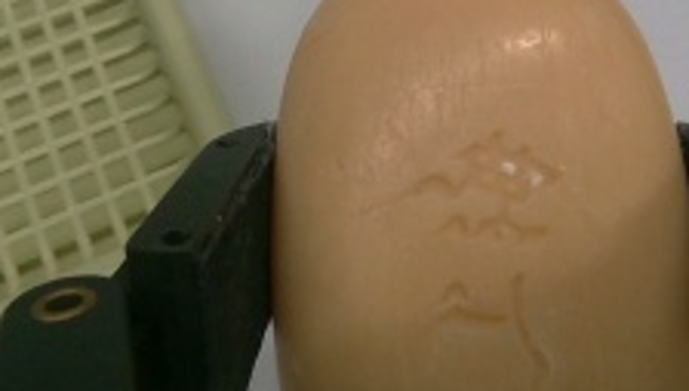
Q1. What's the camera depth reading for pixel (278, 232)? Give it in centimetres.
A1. It's roughly 8.5 centimetres from the lens.

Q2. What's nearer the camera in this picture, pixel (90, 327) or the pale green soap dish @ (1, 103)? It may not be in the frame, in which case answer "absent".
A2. Pixel (90, 327) sits closer.

